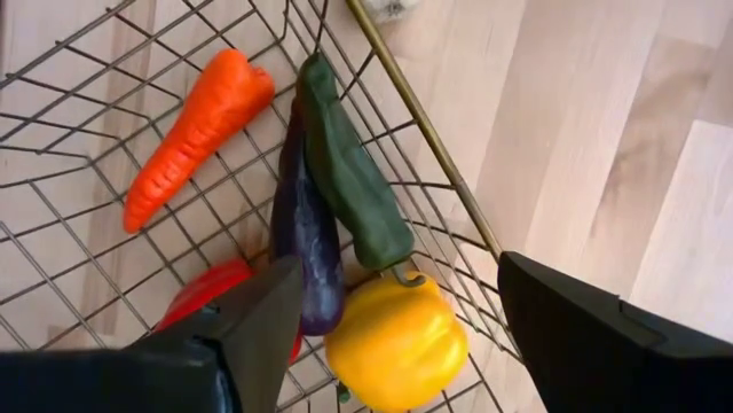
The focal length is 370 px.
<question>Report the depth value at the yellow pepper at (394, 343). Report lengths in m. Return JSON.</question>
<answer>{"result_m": 0.205}</answer>
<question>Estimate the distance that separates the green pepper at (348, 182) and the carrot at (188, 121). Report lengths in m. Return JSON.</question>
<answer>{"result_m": 0.106}</answer>
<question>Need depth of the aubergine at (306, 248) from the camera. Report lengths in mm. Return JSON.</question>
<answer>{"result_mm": 204}</answer>
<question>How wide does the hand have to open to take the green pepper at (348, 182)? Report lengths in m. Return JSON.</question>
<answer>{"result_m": 0.033}</answer>
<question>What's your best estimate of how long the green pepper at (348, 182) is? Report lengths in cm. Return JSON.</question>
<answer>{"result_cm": 11.0}</answer>
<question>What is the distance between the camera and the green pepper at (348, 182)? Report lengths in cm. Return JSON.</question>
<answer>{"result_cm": 19.9}</answer>
